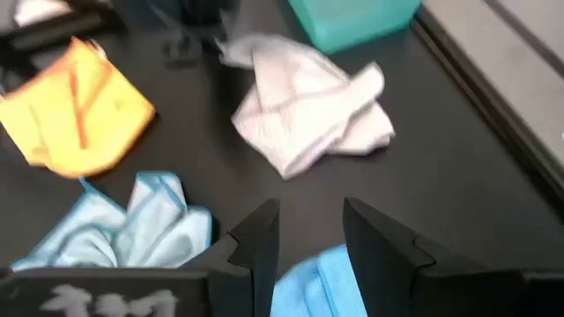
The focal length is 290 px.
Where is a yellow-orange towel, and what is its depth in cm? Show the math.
Location: (77, 114)
Endpoints: (26, 159), (123, 76)
Span in pixels = √((123 − 26)² + (159 − 76)²) = 128 px
Real span ≈ 19.0 cm
Distance = focal length × real span ÷ span in pixels = 290 × 19.0 ÷ 128 = 43.0 cm
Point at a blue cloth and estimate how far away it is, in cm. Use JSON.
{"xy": [315, 291], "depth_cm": 30.6}
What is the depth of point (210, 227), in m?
0.349
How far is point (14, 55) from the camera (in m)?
0.539
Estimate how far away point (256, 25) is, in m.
0.516
